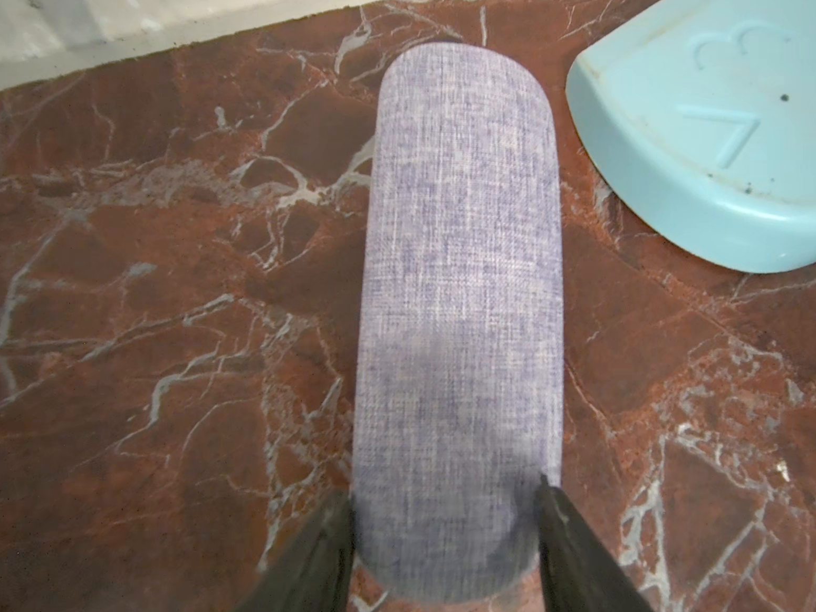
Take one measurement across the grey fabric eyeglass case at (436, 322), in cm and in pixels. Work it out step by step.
Real size ≈ 5.7 cm
Edge pixels: (361, 318), (562, 329)
Apparent size = √((562 − 361)² + (329 − 318)²) = 201 px
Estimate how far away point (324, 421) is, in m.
0.125
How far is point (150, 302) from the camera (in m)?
0.129
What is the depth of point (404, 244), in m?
0.098
